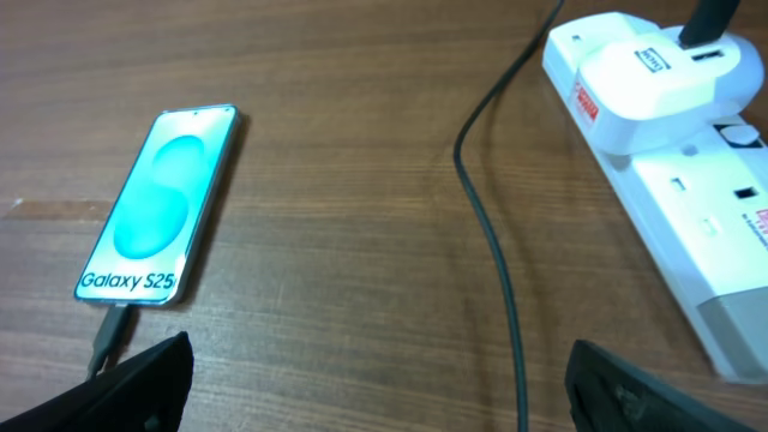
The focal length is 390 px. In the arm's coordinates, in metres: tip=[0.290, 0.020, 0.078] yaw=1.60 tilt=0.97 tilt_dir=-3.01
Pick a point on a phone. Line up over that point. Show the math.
Phone: pixel (139, 264)
Where the gripper would land: (410, 396)
Gap right in the picture ≈ -0.152 m
Gap up in the picture ≈ 0.069 m
Picture right, in the arm's axes = (cos(yaw), sin(yaw)) = (cos(1.60), sin(1.60)) = (-0.029, 1.000)
Picture up, in the arm's axes = (-sin(yaw), cos(yaw)) = (-1.000, -0.029)
Move = gap right × picture right + gap up × picture up = -0.152 × (-0.029, 1.000) + 0.069 × (-1.000, -0.029) = (-0.065, -0.154) m
Goal = tip + move = (0.290, 0.020) + (-0.065, -0.154) = (0.225, -0.134) m
Length of the move = √((-0.065)² + (-0.154)²) = 0.167 m
Lined up before the move (within 0.02 m)? 0.167 ≥ 0.02, so no
